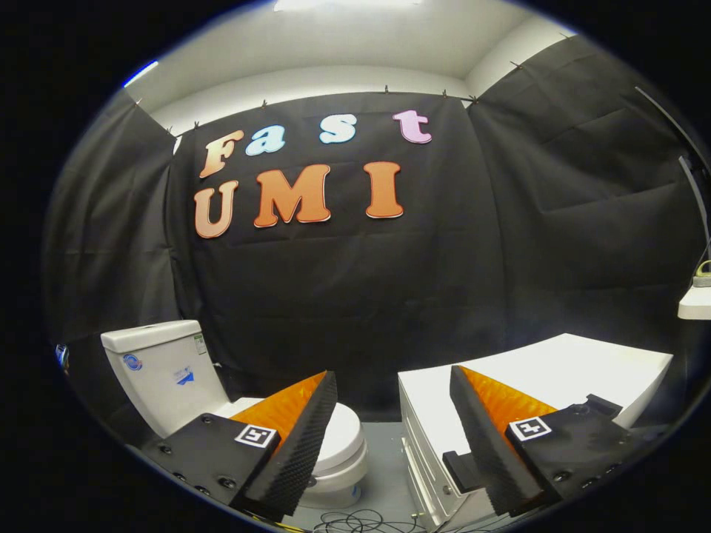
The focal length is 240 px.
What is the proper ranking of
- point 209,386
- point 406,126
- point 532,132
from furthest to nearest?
point 406,126, point 532,132, point 209,386

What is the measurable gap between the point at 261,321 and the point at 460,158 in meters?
1.585

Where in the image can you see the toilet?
(344, 452)

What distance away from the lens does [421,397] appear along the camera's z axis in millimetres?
402

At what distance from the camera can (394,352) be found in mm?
1193

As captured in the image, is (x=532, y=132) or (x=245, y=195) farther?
(x=245, y=195)

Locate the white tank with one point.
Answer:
[162,366]

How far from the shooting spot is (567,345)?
0.465 meters

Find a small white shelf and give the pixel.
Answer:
(709, 303)

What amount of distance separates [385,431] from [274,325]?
0.977 metres

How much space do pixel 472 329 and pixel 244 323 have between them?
131.9 centimetres

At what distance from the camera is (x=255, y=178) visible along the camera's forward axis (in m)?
1.268

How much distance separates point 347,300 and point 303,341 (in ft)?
1.240

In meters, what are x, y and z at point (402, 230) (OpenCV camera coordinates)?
(0.237, -0.212, 1.194)

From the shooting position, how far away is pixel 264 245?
1263 mm

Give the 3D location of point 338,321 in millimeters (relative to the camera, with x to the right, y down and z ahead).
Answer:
(-93, 330, 1224)

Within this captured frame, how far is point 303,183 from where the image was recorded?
123.8 centimetres

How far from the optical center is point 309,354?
1.243 meters

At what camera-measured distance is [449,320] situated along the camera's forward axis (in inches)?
45.77

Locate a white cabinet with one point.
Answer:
(562, 369)
